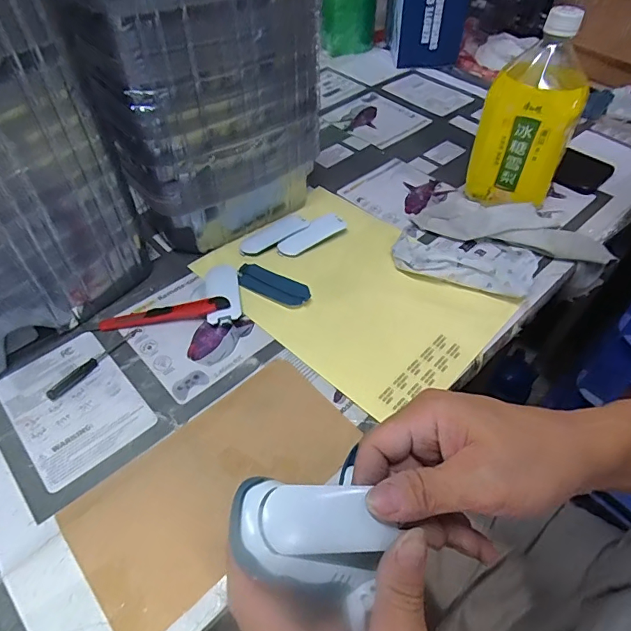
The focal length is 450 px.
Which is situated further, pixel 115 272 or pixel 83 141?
pixel 115 272

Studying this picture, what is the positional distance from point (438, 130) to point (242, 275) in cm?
41.2

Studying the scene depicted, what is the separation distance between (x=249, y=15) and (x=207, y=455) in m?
0.350

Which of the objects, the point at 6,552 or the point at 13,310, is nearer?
the point at 6,552

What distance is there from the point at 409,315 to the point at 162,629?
32.0 centimetres

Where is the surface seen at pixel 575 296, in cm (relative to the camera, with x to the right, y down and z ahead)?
(31.5, -2.3, 54.3)

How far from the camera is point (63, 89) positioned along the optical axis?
31.5 centimetres

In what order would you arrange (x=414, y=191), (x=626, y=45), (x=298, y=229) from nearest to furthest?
(x=298, y=229) → (x=414, y=191) → (x=626, y=45)

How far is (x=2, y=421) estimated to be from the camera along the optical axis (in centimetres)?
36.8

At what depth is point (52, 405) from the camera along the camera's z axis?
0.378 meters

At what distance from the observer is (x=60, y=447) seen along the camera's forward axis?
1.163ft

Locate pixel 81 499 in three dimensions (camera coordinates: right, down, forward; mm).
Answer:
(-170, 134, 326)

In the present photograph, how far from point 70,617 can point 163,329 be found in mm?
230

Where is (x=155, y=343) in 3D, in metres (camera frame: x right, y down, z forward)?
(-0.150, 0.026, 0.420)

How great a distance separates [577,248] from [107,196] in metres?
0.477

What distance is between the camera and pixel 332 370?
1.312 ft

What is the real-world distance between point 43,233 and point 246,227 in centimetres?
21.8

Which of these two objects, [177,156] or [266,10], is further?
[177,156]

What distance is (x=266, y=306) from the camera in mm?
449

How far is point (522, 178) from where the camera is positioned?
19.75 inches

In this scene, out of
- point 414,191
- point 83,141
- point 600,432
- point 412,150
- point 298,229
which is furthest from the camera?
point 412,150

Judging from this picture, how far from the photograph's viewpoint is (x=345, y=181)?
1.952 ft

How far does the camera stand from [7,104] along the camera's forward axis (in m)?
0.295
